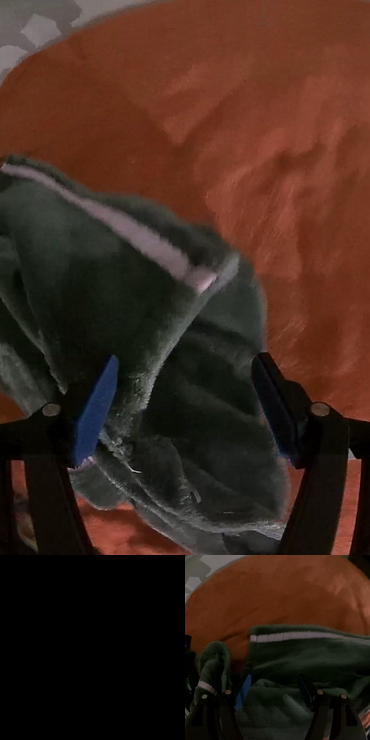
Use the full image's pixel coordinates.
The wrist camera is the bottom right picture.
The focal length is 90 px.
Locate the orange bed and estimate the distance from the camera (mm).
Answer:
(274, 597), 221 mm

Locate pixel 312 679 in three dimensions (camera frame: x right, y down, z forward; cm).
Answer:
(6.8, 6.0, 15.1)

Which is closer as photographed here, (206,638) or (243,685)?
(243,685)

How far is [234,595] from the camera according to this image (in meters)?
0.25

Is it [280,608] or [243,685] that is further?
[280,608]

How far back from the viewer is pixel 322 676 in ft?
0.48

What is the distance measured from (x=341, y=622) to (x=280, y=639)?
0.560 ft

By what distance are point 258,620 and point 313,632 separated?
13.7 cm

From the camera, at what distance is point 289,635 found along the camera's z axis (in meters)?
0.18

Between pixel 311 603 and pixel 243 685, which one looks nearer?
pixel 243 685

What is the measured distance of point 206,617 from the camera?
26.2 centimetres

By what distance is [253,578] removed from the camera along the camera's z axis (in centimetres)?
25.8

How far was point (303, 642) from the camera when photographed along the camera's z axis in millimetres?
175

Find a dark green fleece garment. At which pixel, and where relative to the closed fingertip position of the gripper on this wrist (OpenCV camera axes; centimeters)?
[310,657], offset (6.9, -2.0, 3.3)

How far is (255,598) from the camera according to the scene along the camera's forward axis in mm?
231

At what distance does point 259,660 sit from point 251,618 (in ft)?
0.39

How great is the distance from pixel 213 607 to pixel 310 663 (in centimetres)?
39.8

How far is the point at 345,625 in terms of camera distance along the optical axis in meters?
0.18

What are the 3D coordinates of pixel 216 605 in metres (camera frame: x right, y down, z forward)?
(-0.247, -0.173, 0.263)
